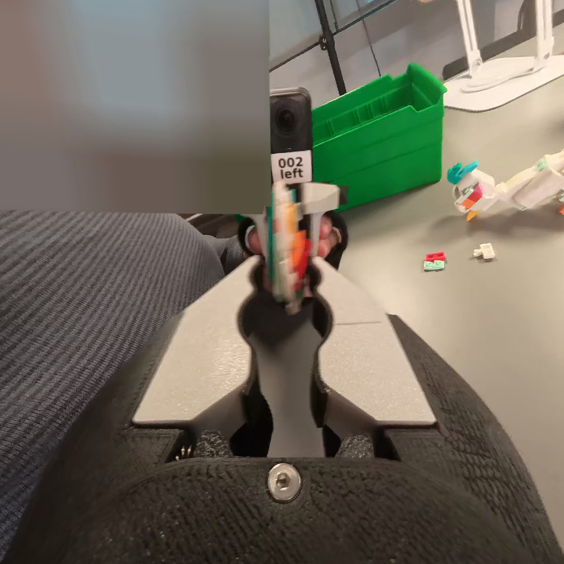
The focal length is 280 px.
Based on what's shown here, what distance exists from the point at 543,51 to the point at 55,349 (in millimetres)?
697

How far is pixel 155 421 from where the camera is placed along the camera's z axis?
6.4cm

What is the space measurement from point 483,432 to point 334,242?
180mm

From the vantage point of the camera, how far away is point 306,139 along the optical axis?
0.264m

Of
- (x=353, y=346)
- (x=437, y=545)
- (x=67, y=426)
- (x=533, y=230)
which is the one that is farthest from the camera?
(x=533, y=230)

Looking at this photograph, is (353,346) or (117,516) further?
(353,346)

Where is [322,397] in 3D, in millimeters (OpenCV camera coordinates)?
(10, 29, 71)

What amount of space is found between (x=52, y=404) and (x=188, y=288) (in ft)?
0.378

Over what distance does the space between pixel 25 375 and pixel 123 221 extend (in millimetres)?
117

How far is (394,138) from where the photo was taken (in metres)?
0.328

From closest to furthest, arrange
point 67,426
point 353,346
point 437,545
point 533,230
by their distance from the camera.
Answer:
point 437,545 → point 353,346 → point 67,426 → point 533,230

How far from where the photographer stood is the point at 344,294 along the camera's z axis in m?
0.104

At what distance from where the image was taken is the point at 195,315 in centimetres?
9.5

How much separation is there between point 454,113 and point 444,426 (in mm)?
592

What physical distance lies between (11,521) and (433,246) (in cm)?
33.0

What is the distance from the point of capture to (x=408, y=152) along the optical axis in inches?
13.28

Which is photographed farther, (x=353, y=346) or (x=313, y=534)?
(x=353, y=346)

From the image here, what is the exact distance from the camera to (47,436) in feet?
0.362

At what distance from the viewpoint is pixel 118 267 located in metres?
0.169

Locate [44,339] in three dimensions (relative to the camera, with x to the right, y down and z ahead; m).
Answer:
(-0.101, 0.025, 0.123)

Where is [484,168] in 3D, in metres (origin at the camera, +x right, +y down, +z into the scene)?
(0.244, -0.136, 0.338)

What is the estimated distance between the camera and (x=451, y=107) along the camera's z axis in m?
0.500

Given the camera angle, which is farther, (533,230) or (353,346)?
(533,230)
